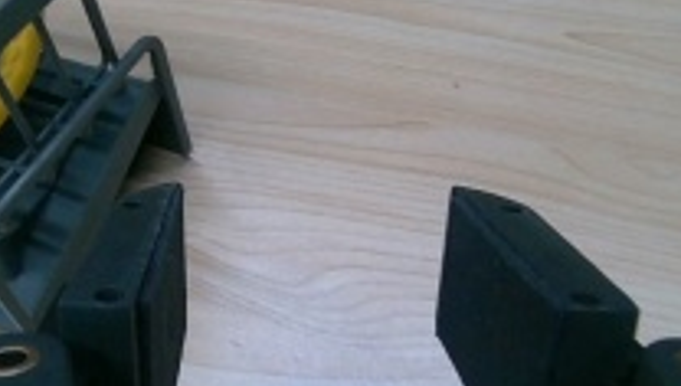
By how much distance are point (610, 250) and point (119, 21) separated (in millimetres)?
230

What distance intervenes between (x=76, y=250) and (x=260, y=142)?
0.08 m

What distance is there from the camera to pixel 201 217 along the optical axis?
9.78 inches

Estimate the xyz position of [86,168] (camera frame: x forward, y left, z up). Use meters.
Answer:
(0.226, 0.083, 0.008)

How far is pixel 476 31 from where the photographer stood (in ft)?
1.00

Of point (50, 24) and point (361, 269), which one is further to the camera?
point (50, 24)

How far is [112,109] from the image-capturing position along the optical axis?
0.781ft

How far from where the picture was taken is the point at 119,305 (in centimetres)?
7.1

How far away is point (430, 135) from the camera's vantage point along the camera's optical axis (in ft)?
0.88

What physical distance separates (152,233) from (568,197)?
187mm

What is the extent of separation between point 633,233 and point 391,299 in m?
0.08

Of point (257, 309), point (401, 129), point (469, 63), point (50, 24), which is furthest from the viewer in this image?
point (50, 24)

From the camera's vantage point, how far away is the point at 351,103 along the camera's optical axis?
282 mm

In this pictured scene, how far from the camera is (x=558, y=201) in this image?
246 millimetres

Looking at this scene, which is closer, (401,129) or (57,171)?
(57,171)

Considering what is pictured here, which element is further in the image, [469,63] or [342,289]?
[469,63]

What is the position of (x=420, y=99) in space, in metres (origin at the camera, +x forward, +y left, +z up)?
(0.280, -0.030, 0.036)

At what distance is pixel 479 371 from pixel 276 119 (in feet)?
0.64

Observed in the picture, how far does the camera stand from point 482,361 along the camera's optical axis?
0.10 metres

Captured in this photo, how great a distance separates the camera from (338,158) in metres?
0.26

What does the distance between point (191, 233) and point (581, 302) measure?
18.2 centimetres

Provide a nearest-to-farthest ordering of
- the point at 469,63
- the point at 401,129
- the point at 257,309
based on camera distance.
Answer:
the point at 257,309, the point at 401,129, the point at 469,63

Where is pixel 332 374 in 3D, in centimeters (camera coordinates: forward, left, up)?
(20.9, 0.3, -5.4)
